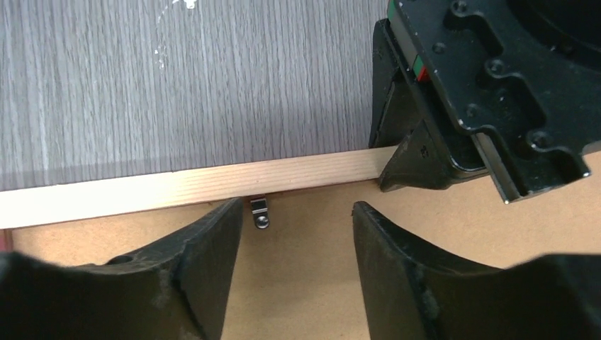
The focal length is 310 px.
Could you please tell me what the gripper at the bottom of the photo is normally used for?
Grasping and holding objects
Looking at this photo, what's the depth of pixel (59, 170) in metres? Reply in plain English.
0.145 m or so.
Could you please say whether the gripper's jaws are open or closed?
The gripper's jaws are open, with a gap between them.
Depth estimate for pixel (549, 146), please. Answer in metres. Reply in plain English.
It's about 0.066 m away.
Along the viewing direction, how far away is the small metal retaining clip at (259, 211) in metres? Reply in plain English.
It's roughly 0.152 m from the lens.
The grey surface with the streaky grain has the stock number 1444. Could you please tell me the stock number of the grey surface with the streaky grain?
The stock number of the grey surface is 1444.
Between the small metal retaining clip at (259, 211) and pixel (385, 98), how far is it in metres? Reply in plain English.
I'd say 0.079 m.
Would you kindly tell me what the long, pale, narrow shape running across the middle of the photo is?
It is a pale, wood-like strip along the edge of the grey surface.
